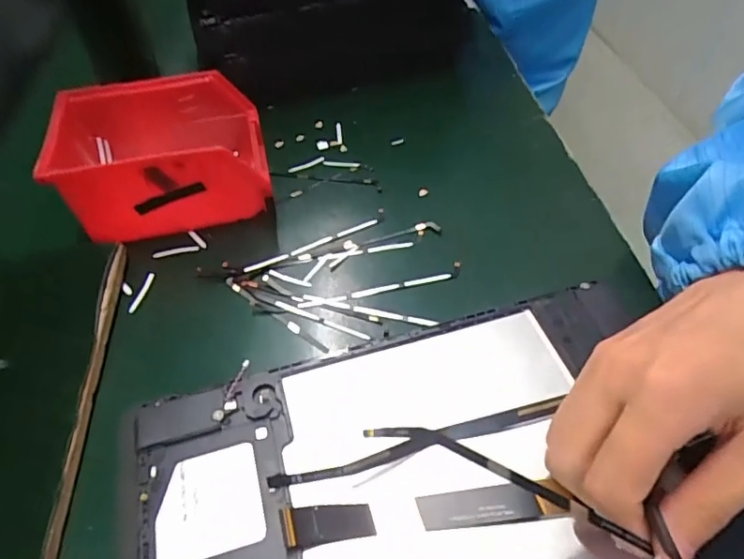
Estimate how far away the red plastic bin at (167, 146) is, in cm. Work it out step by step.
Endpoints: (33, 170), (270, 170)
Physical size ≈ 17.6 cm
Size in the image = 270 - 33 = 237 px
Focal length ≈ 530 px
Depth = focal length * physical size / size in the image = 530 * 17.6 / 237 = 39.4 cm
